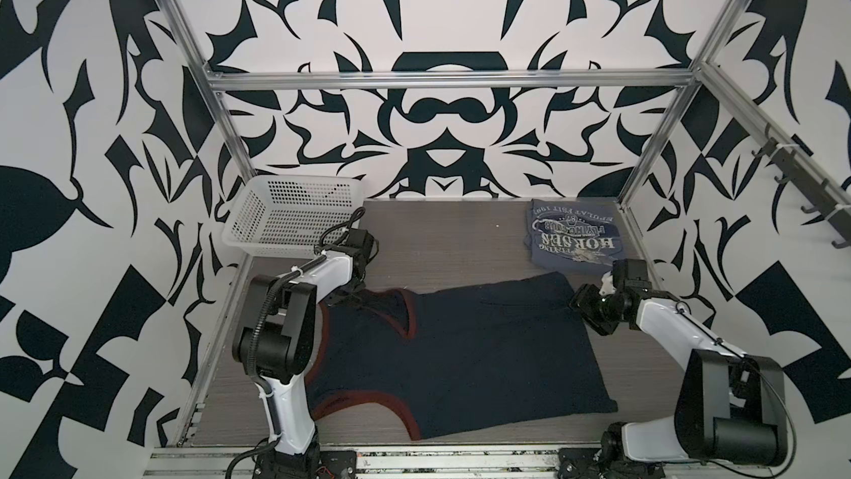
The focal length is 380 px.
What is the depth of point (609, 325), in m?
0.828
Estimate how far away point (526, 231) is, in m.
1.148
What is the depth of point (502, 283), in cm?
104.9
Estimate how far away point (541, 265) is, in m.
1.069
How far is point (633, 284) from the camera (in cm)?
72.7
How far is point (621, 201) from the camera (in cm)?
126.2
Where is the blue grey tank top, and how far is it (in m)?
(567, 235), 1.115 m
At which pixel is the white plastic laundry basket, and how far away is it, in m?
(290, 217), 1.181 m
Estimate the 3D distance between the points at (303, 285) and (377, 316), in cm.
44.0
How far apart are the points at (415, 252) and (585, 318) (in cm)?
48.0
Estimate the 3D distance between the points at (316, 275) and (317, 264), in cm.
3.8
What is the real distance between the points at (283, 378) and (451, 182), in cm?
84.7
